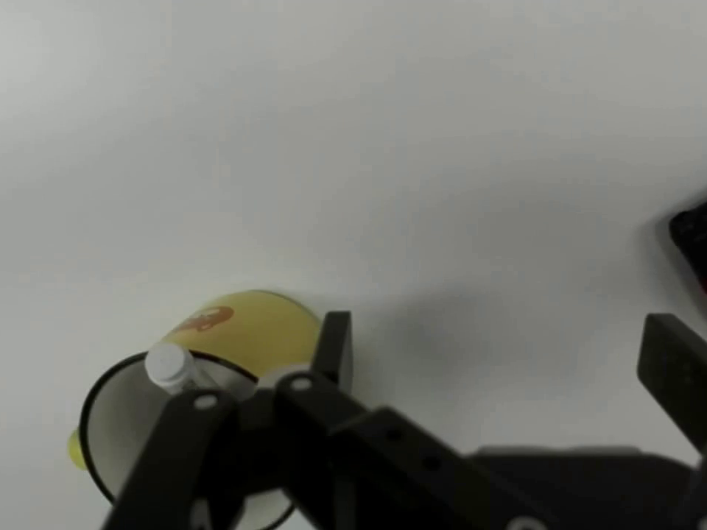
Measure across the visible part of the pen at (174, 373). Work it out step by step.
Real size ≈ 1.6 cm
Edges: (159, 387), (194, 358)
Size in the image = sqrt((194 - 159)^2 + (387 - 358)^2) = 45 px
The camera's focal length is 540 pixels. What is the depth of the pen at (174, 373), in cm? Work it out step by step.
Depth = focal length * real size / size in the image = 540 * 1.6 / 45 = 19.2 cm
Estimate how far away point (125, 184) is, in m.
0.281
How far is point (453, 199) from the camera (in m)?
0.268
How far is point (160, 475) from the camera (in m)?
0.088
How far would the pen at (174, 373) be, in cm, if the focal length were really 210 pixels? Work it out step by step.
Depth = focal length * real size / size in the image = 210 * 1.6 / 45 = 7.5 cm
